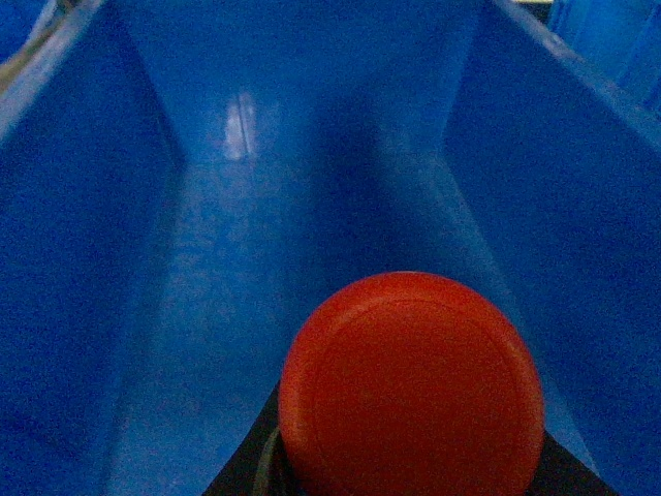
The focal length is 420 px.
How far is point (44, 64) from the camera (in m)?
0.255
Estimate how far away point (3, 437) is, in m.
0.187
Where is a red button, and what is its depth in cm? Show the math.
Pixel: (412, 388)
Opposite edges: (280, 383), (539, 383)
Apparent size = 539 - 280 = 259 px
Real size ≈ 4.1 cm
Depth = focal length · real size / apparent size = 420 · 4.1 / 259 = 6.6 cm
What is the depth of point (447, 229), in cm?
40.8
